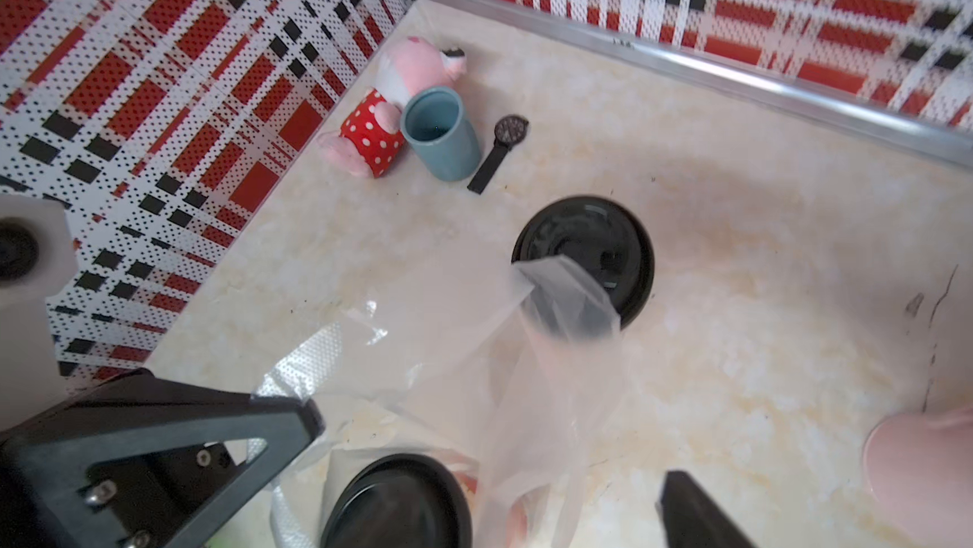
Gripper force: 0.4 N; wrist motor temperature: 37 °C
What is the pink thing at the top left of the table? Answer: a plush toy
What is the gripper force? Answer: 0.4 N
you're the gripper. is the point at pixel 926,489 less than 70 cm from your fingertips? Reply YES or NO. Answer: YES
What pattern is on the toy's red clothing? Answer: white polka dots
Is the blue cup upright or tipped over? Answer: The blue cup is upright.
